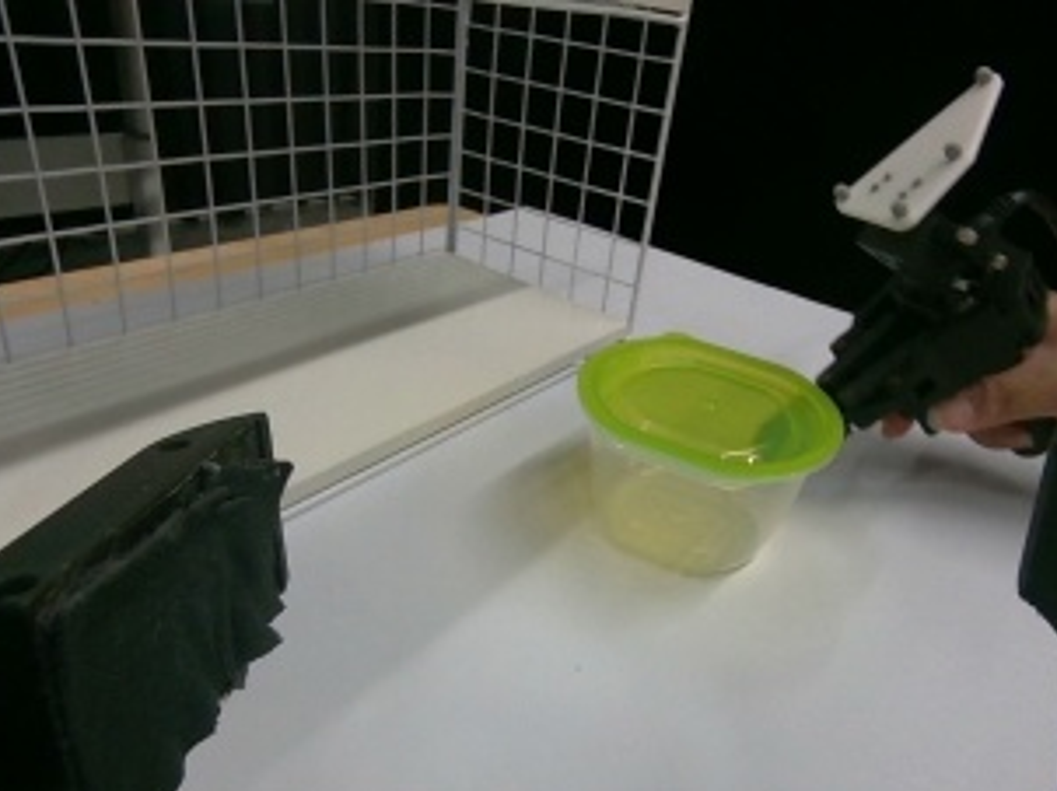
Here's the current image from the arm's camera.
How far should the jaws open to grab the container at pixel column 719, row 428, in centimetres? 8.1 cm.
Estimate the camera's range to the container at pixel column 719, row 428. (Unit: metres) 0.328 m.
